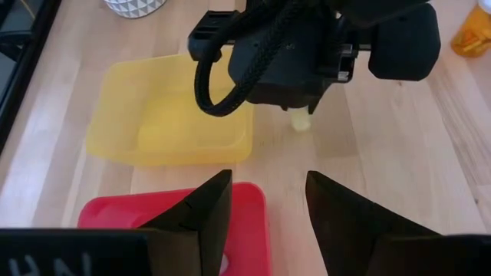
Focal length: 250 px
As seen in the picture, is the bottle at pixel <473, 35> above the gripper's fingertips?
Yes.
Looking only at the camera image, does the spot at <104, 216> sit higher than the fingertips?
No.
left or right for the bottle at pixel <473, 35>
The bottle at pixel <473, 35>? right.
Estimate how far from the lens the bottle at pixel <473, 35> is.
277 mm, roughly.
